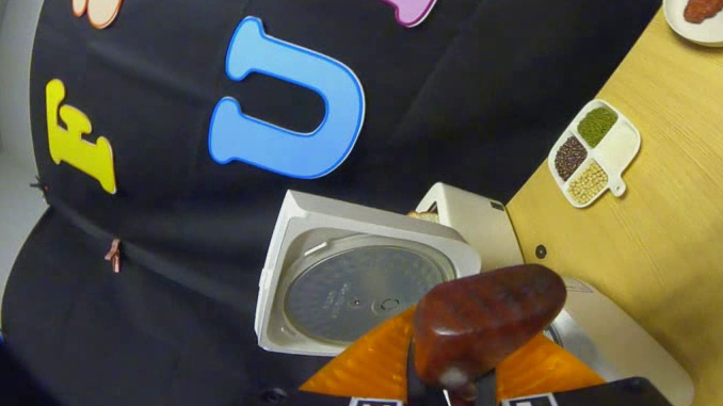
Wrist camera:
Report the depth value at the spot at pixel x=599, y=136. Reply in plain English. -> The spot at pixel x=599, y=136 is at a depth of 43.1 cm.
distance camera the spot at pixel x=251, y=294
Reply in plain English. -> Seen from the camera, the spot at pixel x=251, y=294 lies at a depth of 75.5 cm.
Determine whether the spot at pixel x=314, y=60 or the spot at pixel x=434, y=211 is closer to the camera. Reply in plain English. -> Comparing the spot at pixel x=314, y=60 and the spot at pixel x=434, y=211, the smaller distance from the camera belongs to the spot at pixel x=314, y=60.
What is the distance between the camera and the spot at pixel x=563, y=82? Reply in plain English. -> Measured from the camera, the spot at pixel x=563, y=82 is 53.0 cm away.
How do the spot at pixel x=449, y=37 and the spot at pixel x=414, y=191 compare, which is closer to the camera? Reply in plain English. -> Comparing the spot at pixel x=449, y=37 with the spot at pixel x=414, y=191, the nearer to the camera is the spot at pixel x=449, y=37.
